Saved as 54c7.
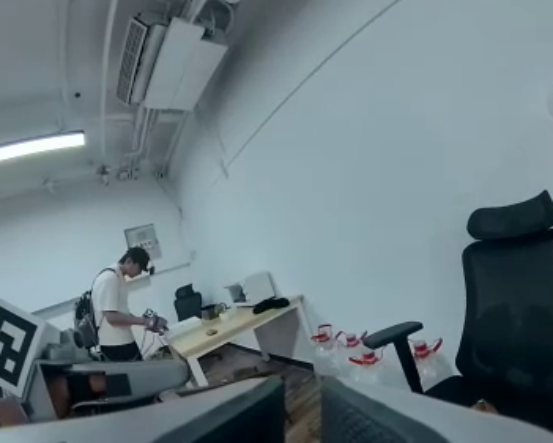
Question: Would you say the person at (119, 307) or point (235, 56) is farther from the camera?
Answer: point (235, 56)

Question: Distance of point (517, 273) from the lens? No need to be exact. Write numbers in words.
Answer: sixty-one centimetres

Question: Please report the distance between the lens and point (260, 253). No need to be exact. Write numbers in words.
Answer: two hundred eighteen centimetres

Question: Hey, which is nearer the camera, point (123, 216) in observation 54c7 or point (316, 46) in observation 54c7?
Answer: point (316, 46) in observation 54c7

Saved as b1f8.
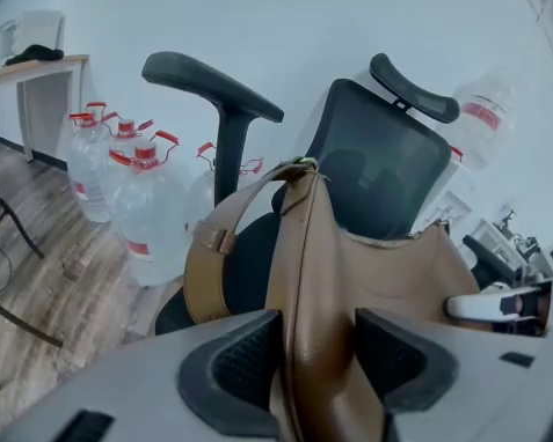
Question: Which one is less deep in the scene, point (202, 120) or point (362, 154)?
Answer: point (362, 154)

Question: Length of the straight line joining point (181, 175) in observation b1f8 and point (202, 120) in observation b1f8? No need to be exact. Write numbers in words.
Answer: twenty-four centimetres

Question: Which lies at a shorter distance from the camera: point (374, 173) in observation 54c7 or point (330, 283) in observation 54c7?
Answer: point (374, 173) in observation 54c7

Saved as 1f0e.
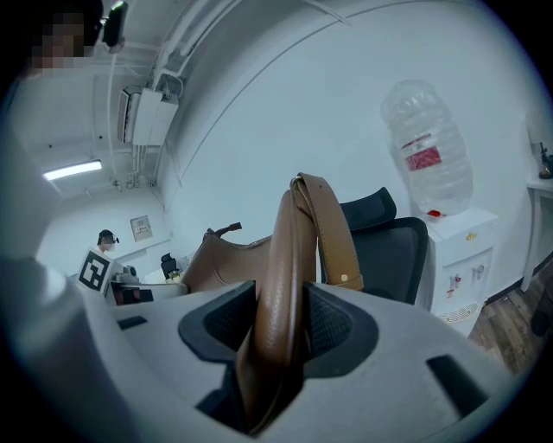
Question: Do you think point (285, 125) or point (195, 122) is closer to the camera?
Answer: point (285, 125)

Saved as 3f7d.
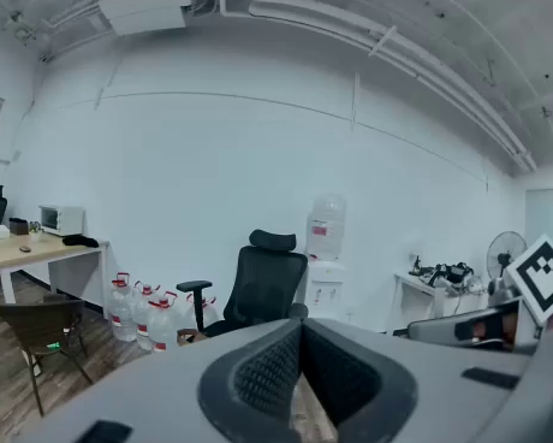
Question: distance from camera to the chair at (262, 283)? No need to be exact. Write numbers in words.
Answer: one hundred twenty-three centimetres

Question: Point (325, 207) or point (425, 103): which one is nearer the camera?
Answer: point (325, 207)

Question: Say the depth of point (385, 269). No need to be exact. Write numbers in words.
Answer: one hundred fifty-one centimetres

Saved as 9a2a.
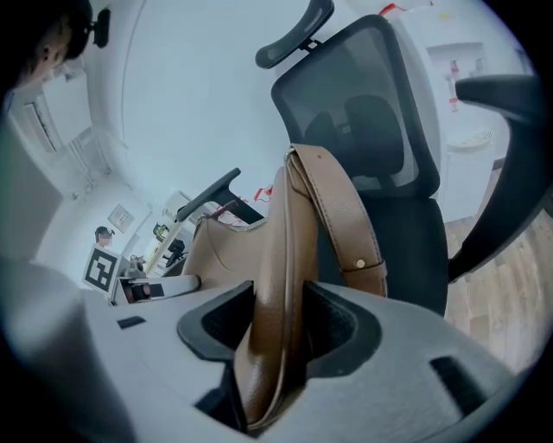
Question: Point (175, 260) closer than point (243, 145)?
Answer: no

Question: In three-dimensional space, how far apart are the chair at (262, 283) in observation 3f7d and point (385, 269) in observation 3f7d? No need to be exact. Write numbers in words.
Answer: one hundred seventeen centimetres

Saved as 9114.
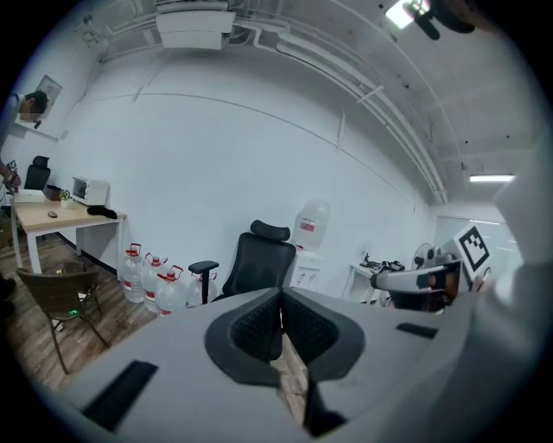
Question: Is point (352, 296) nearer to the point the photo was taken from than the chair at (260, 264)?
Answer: no

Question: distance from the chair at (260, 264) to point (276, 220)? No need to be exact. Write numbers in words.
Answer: forty-six centimetres

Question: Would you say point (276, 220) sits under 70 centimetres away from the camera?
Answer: no

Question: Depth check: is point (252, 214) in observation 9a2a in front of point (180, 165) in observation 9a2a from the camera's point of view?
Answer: yes

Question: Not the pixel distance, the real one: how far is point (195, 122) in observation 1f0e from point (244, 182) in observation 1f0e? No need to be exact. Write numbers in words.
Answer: one hundred nineteen centimetres

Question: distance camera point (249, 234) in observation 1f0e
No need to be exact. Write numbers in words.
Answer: one hundred ten centimetres

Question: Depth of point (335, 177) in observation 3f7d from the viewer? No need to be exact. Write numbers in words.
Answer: one hundred forty-eight centimetres

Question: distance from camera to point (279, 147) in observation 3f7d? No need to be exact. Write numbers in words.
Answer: one hundred forty-four centimetres

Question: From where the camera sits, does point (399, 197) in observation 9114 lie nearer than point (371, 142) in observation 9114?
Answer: no

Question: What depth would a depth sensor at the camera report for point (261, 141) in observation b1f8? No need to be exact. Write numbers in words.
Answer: sixty-seven centimetres

